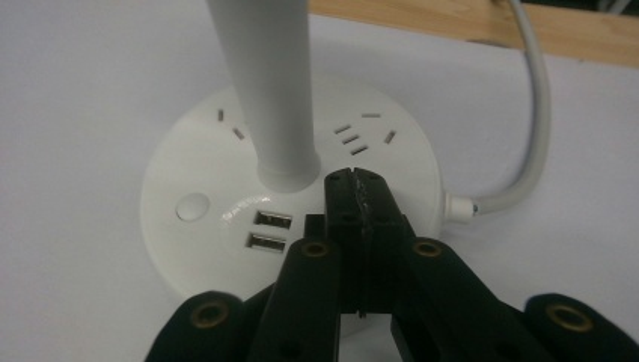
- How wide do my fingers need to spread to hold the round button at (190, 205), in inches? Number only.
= 0.5
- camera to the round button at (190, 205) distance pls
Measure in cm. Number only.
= 11.9
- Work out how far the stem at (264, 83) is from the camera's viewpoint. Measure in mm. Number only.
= 84
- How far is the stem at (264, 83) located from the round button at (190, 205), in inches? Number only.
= 2.3
